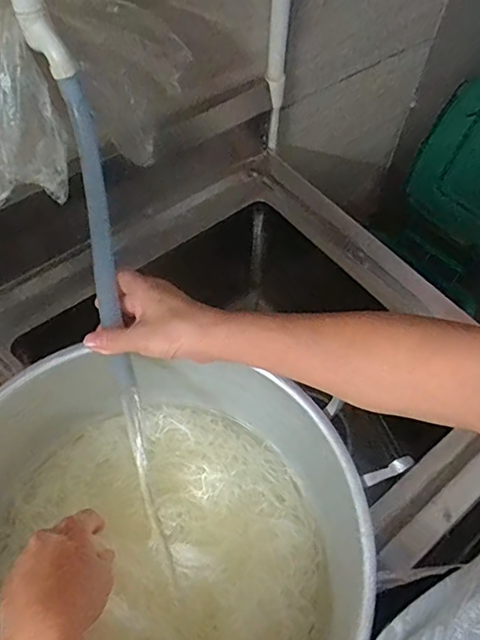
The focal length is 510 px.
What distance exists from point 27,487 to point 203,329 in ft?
0.868

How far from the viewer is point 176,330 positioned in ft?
1.320

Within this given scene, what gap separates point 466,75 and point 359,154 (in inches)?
14.18

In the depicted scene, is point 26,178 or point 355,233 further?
point 355,233

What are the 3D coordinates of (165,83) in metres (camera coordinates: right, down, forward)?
(-0.089, -0.285, 0.611)

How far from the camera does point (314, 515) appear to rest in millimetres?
501

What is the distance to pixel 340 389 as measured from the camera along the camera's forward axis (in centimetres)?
36.9

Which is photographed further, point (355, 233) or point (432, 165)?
point (432, 165)

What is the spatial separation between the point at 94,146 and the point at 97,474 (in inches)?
12.68

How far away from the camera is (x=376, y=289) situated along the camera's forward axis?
759mm

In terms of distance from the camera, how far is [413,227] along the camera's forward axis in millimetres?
1338

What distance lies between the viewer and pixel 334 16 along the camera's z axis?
3.492 feet

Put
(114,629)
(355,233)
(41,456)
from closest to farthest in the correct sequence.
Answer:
(114,629)
(41,456)
(355,233)

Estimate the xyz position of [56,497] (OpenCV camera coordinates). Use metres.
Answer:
(-0.179, 0.173, 0.494)

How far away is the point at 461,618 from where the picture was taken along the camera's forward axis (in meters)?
0.227

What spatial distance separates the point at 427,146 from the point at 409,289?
2.017 feet

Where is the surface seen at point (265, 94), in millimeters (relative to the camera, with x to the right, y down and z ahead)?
(41, -372, 838)

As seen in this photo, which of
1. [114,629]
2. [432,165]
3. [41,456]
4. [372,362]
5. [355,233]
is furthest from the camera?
[432,165]

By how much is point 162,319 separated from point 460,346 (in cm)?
22.0

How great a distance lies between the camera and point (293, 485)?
1.696ft

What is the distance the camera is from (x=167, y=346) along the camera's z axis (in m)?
0.407

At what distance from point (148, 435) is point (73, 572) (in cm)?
19.5

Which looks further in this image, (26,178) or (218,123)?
(218,123)
